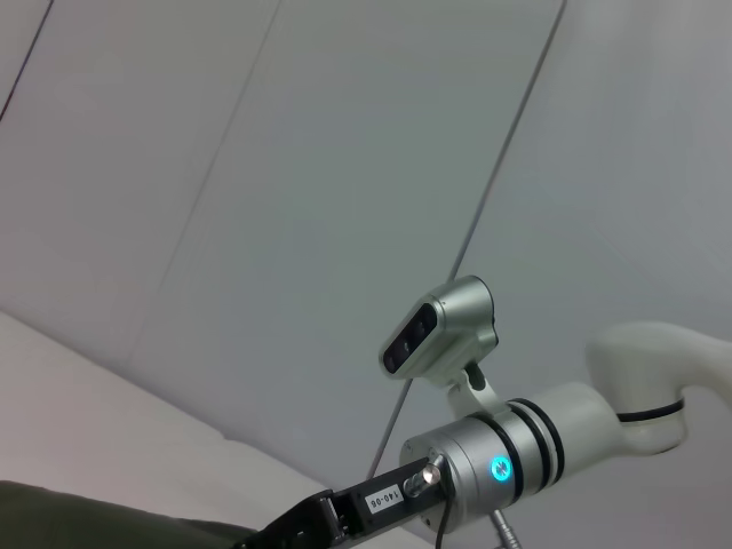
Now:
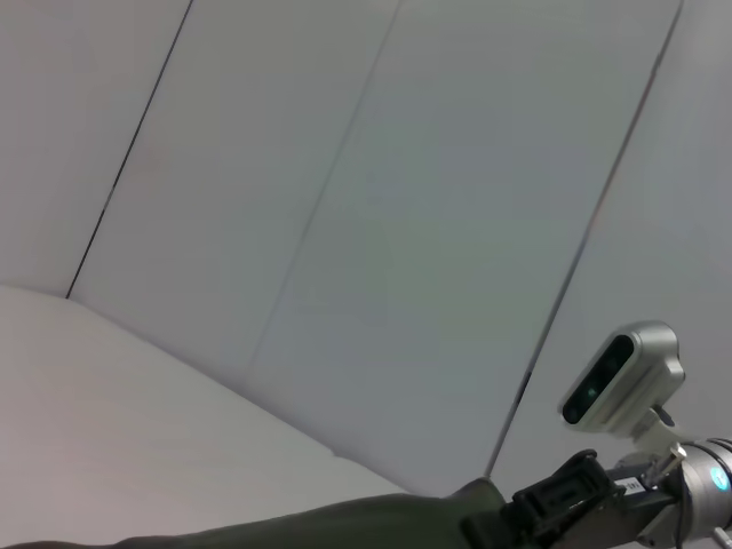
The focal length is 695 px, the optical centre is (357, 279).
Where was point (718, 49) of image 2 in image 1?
[608, 28]
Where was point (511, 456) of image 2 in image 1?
[404, 433]
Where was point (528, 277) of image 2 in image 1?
[423, 253]
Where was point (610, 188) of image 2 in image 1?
[502, 164]
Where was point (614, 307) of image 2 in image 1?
[505, 282]
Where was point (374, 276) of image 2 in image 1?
[268, 251]
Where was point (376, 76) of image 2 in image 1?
[272, 43]
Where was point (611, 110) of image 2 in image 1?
[505, 86]
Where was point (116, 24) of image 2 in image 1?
out of view
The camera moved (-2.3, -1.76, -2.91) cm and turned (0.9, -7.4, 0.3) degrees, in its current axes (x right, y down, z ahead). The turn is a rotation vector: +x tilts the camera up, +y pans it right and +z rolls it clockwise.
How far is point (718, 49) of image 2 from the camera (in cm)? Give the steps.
In image 1: (608, 28)
Lens distortion: small
With the camera's turn undone = (608, 28) rotated by (-0.9, 7.4, -0.3) degrees = (712, 25)
Parallax in y = 25 - 49 = -24 px
Pixels from centre = 25 - 279 = -254 px
Depth = (focal length · move down - pixels from centre · move ahead) / parallax = (695 · (-1.76) - (-254) · (-2.91)) / (-24) = (-1223.2 - 739.14) / (-24) = -1962.34 / (-24) = 81.8 cm
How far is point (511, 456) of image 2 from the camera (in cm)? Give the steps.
In image 1: (404, 433)
Lens distortion: small
With the camera's turn undone = (404, 433) rotated by (-0.9, 7.4, -0.3) degrees = (497, 447)
Parallax in x = 497 - 511 = -14 px
Pixels from centre = 497 - 357 = 140 px
Depth = (focal length · move right - pixels from centre · move ahead) / parallax = (695 · (-2.3) - 140 · (-2.91)) / (-14) = (-1598.5 - (-407.4)) / (-14) = -1191.1 / (-14) = 85.1 cm
